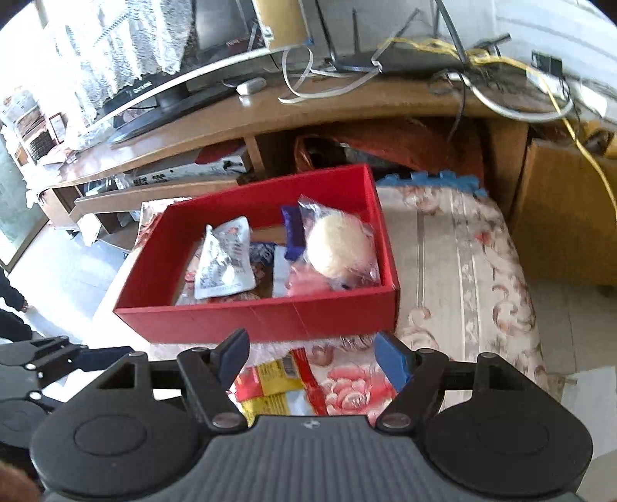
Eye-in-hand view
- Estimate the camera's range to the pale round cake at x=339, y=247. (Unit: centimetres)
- The depth is 24.7 centimeters.
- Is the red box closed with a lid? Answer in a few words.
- No, it's open.
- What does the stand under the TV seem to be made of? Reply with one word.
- Wood
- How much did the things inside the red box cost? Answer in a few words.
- Can't tell from the photo.
